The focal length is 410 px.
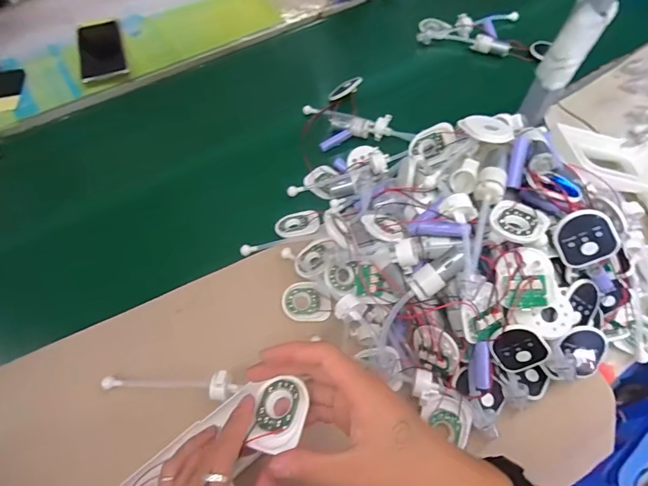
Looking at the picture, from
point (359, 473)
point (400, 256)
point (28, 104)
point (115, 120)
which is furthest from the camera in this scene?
point (115, 120)

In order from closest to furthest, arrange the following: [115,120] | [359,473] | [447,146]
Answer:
[359,473] → [447,146] → [115,120]

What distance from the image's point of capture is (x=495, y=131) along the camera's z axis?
1.389ft

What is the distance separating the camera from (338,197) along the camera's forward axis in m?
0.565

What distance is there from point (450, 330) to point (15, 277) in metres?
0.834

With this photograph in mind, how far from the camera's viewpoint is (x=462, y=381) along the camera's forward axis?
0.421m

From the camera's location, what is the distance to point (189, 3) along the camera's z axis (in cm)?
81.1

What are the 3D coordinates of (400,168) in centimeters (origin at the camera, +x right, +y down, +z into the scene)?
(9.9, -9.6, 52.6)

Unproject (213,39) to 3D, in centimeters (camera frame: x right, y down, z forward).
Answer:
(-20.9, -38.4, 76.6)

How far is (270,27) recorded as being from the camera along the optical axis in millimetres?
778

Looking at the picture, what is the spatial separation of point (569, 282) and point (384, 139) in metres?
0.336

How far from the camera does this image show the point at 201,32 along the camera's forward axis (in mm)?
766

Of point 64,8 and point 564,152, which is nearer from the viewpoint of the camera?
point 564,152

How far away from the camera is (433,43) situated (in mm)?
766

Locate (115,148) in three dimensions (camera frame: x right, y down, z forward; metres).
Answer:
(-0.386, -0.175, 0.753)

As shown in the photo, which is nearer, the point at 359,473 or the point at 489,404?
the point at 359,473

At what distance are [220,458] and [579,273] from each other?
1.216ft

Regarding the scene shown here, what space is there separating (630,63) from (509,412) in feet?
2.105

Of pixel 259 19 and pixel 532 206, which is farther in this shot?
pixel 259 19

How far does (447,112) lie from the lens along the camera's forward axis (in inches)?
33.79

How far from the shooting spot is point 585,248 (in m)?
0.384

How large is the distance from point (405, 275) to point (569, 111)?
470 millimetres

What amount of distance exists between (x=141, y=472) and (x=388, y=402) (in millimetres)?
246
